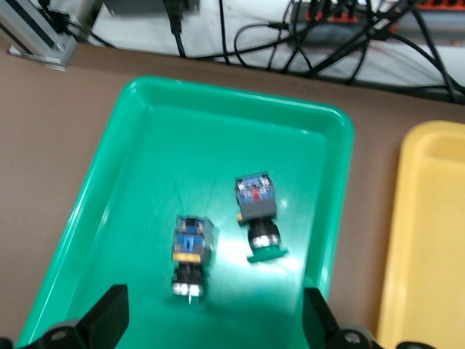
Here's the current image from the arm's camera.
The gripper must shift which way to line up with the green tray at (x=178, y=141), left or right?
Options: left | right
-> left
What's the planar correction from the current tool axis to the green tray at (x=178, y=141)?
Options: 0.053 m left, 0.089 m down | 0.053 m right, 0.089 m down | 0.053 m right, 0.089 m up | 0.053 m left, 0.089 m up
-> 0.053 m left, 0.089 m up
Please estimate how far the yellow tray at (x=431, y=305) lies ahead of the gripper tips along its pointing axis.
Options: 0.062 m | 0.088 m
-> 0.088 m
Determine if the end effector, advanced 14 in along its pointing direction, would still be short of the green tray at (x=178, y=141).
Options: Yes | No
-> No
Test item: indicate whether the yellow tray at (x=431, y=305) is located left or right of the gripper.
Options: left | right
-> right
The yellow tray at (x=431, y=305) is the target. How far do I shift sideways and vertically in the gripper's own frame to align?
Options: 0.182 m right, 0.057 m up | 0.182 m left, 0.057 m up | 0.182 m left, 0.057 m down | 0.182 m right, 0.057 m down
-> 0.182 m right, 0.057 m down
